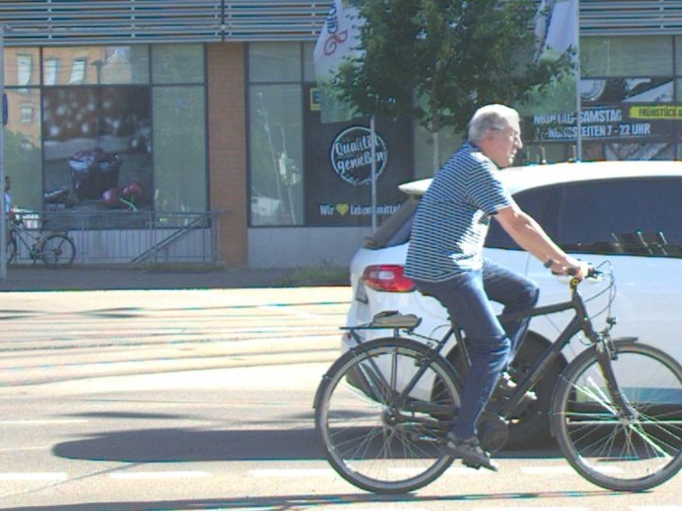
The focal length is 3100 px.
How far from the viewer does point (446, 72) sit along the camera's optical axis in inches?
2134

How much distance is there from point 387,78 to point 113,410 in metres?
36.0

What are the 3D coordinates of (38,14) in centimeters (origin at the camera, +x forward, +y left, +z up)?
(6315, 617, 487)

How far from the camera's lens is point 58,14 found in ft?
207

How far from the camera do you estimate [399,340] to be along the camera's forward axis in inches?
567

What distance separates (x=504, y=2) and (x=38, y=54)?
13016 millimetres

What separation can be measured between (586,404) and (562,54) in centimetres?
4705

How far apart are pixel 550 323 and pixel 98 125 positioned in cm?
4974

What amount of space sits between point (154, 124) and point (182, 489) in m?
49.2

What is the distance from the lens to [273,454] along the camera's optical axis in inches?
642

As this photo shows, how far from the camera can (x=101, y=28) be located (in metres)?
63.0

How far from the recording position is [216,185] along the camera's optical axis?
6367cm

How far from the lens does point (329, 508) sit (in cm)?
1393

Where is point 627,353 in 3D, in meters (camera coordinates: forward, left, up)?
(14.45, -1.34, -0.45)

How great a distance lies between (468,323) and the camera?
47.5 ft

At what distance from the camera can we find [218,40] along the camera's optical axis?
6337 centimetres

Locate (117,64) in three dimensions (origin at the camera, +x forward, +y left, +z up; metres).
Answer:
(63.69, 4.60, 3.90)

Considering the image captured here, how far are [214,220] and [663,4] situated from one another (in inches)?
400
